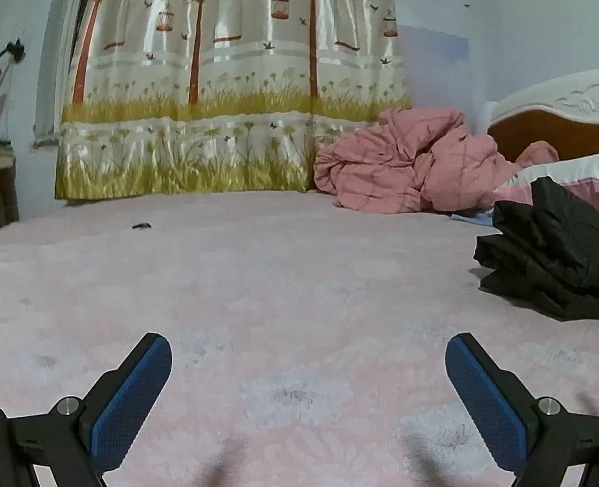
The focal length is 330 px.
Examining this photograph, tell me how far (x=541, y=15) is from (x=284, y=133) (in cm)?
128.2

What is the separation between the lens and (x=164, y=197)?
1.225m

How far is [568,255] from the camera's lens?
29.8 cm

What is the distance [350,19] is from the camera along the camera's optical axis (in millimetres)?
1222

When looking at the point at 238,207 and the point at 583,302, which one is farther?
the point at 238,207

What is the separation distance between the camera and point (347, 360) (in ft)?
0.926

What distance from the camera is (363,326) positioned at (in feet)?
1.133

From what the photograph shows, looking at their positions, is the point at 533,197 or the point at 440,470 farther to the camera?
the point at 533,197

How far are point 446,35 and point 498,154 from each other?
795mm

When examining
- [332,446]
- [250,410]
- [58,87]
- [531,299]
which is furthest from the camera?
[58,87]

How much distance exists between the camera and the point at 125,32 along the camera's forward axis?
1.044 m

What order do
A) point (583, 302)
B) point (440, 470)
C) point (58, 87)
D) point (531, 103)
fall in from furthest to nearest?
point (58, 87) → point (531, 103) → point (583, 302) → point (440, 470)

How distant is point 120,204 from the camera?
43.58 inches

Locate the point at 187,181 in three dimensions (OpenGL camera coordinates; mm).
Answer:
(-479, 261, -1331)

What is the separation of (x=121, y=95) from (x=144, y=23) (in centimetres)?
34.1

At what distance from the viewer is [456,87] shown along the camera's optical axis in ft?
4.471

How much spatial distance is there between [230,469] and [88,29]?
5.347ft

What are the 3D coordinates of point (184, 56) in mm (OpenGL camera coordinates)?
(-514, 817, -1219)

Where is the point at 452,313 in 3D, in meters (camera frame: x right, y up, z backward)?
(0.181, -0.084, -0.357)

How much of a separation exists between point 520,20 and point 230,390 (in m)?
1.740

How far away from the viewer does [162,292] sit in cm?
42.7

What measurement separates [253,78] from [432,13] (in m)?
0.984

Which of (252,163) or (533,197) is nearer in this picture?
(533,197)
